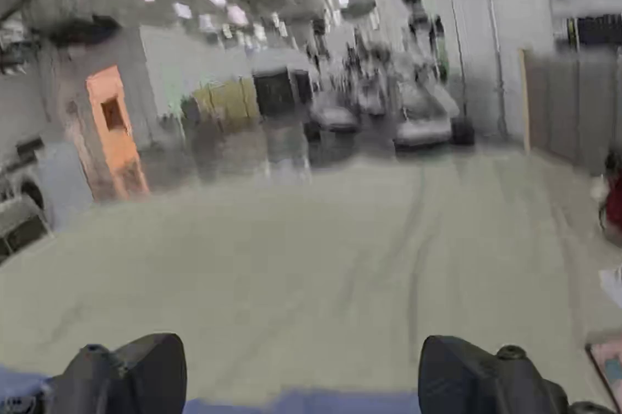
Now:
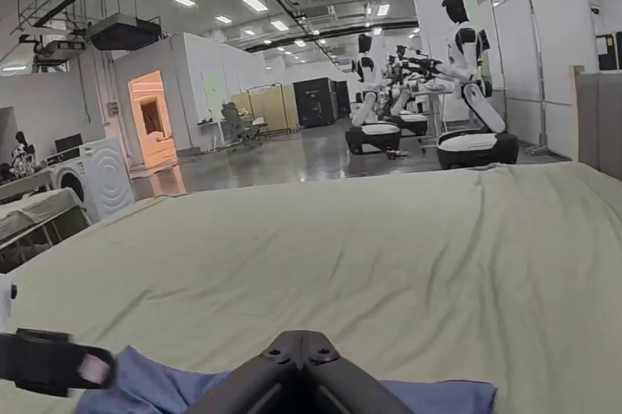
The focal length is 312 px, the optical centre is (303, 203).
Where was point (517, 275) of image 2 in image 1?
[443, 277]
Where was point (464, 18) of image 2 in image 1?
[418, 6]
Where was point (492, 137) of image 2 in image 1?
[447, 122]
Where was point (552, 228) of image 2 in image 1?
[491, 223]
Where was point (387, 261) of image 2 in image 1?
[312, 266]
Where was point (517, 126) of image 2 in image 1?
[476, 110]
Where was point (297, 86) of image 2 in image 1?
[256, 77]
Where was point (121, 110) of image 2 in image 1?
[81, 109]
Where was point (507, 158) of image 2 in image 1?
[463, 143]
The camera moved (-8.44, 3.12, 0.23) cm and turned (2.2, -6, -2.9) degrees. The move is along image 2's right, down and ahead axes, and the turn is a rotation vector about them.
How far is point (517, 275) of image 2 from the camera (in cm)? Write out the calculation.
Same point in image 1: (443, 277)
Lens distortion: too large to triangulate
Estimated depth ≈ 42.2 cm
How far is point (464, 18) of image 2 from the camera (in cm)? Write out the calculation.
Same point in image 1: (418, 6)
Lens distortion: too large to triangulate
Estimated depth ≈ 207.2 cm
